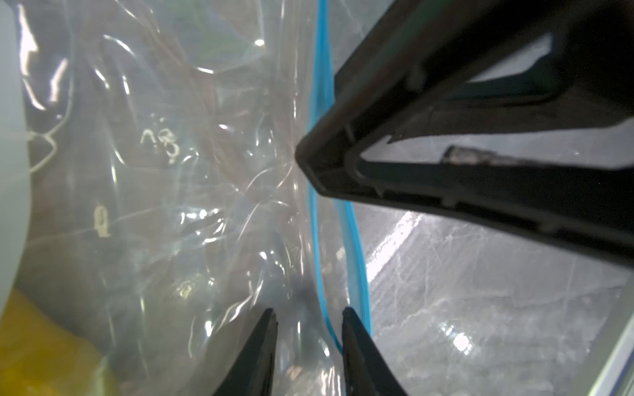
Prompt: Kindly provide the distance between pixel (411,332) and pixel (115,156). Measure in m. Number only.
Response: 0.168

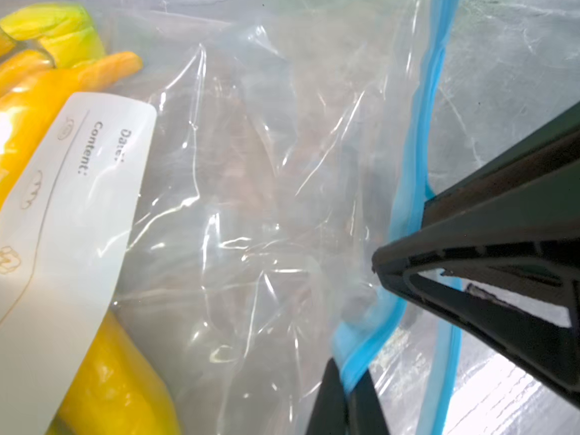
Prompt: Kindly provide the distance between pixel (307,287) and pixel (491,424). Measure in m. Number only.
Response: 0.108

